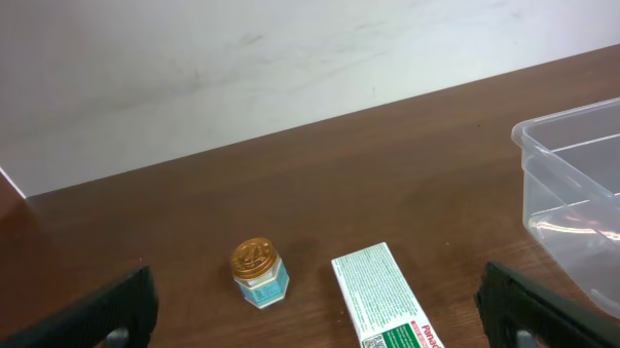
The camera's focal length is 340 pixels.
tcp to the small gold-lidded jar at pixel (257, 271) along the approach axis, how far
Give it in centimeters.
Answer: About 13.8 centimeters
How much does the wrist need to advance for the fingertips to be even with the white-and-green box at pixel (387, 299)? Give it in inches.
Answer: About 4.1 inches
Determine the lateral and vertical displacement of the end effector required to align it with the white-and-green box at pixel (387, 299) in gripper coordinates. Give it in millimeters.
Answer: 49 millimeters right / 123 millimeters down
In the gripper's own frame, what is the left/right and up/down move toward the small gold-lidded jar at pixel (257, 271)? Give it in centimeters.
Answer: 5.2 centimeters left / 13.0 centimeters down
